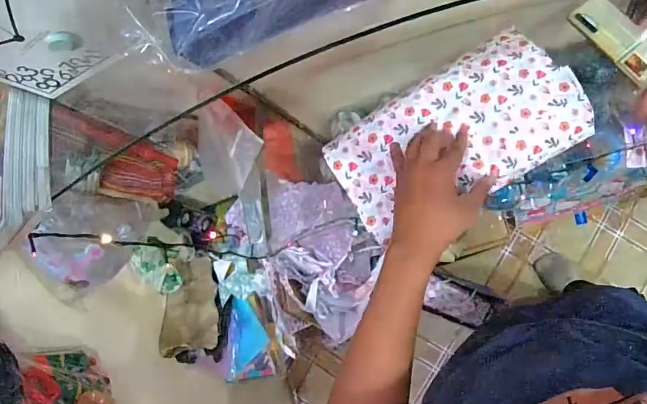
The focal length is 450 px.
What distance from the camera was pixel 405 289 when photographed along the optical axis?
45.2 cm

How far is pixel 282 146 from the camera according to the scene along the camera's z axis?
2.726 ft

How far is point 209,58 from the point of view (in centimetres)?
22.7

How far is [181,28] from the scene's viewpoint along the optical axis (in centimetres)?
21.0

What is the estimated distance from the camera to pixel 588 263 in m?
1.229

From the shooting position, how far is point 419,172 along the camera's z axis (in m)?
0.501

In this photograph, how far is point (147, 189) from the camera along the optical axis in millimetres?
682

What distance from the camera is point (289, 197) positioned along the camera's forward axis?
908 mm
